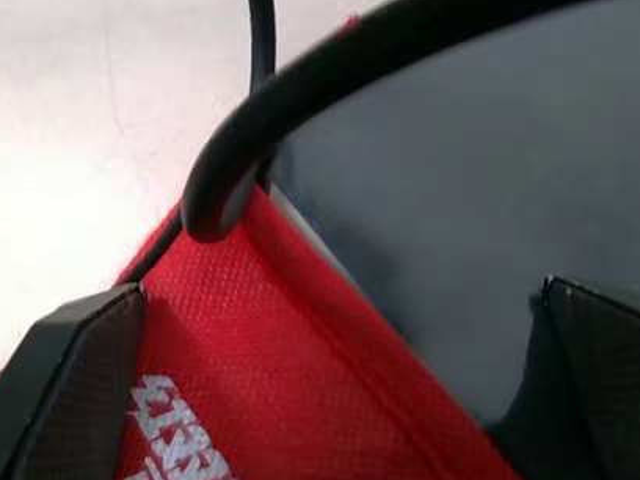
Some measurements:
the depth at point column 35, row 433? Measure in cm.
Close to 6.1 centimetres.
From where this photo was taken, how far away is point column 449, row 356? Measure in cm.
Point column 449, row 356 sits about 10.8 centimetres away.
What's the depth to point column 573, row 416? Measure in cm.
Estimated at 9.5 centimetres.
what depth is point column 116, row 446 at
Measure in cm.
I'd say 8.4 centimetres.
Point column 280, row 410 is how far from the camera? Measure in cm.
Around 9.1 centimetres.
Which would the camera see as farther away: point column 612, row 457 or point column 444, row 300?
Farther: point column 444, row 300
What's the 3D distance point column 573, row 416 to point column 449, row 356? Measure in cm.
My estimate is 2.1 centimetres.
Can you estimate how far point column 35, row 433 is from point column 612, row 457? Measure in cm.
My estimate is 6.9 centimetres.
